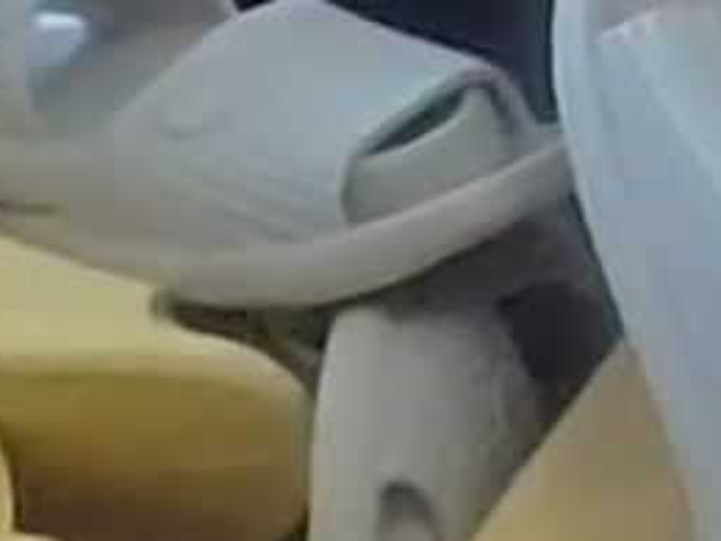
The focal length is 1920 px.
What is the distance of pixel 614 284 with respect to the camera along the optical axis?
46.4 cm

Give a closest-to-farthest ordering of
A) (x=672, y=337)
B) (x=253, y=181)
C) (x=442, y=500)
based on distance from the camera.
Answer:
(x=672, y=337) → (x=442, y=500) → (x=253, y=181)

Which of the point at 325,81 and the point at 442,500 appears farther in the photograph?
the point at 325,81

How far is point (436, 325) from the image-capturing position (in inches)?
21.04

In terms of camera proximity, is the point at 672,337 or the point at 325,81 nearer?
the point at 672,337

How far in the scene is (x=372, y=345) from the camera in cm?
51.2

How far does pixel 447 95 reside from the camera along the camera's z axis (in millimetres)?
566

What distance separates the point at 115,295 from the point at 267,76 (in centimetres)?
7.6

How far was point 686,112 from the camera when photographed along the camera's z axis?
449 millimetres

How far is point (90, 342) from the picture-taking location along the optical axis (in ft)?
1.740

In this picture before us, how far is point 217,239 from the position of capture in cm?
55.1

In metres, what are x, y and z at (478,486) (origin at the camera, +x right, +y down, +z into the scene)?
(0.031, 0.056, 0.505)

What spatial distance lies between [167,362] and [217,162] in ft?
0.195

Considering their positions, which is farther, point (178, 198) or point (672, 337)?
point (178, 198)

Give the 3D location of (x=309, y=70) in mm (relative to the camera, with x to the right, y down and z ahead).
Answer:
(-15, -58, 560)

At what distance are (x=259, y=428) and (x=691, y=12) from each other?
0.563ft

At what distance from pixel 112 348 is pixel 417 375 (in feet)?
0.272

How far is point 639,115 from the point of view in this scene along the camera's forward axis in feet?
1.512

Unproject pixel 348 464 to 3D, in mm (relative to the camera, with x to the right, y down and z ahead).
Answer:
(-3, 48, 484)

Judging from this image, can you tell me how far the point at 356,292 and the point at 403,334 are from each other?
21mm

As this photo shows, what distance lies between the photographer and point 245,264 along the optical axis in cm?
54.7

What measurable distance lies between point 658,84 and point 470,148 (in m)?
0.109

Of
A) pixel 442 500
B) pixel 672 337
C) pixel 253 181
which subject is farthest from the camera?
pixel 253 181
